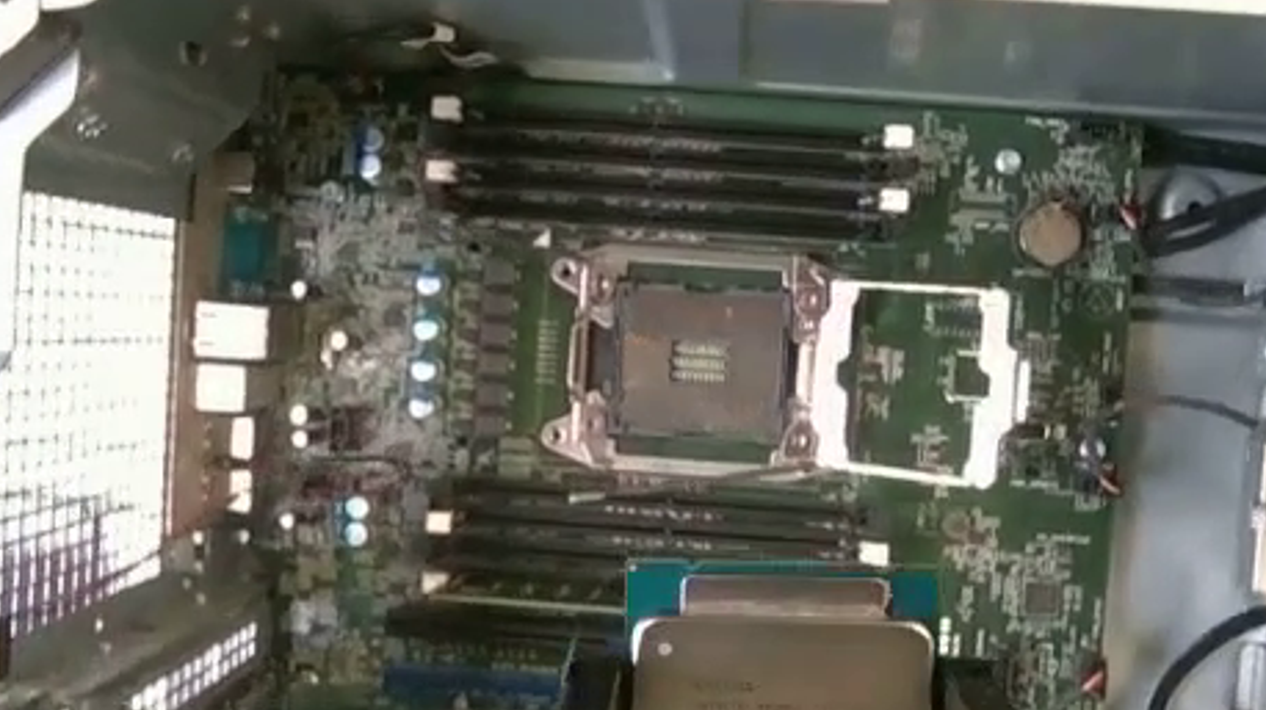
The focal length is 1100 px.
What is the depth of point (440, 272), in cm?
37.2
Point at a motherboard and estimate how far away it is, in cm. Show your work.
Location: (598, 330)
Edge pixels: (263, 413), (1111, 456)
Span in the image = sqrt((1111 - 263)^2 + (456 - 413)^2) = 849 px
True span: about 28.8 cm
Distance from the camera = focal length * true span / span in the image = 1100 * 28.8 / 849 = 37.3 cm
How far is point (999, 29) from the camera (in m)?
0.27
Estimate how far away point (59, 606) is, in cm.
28.5
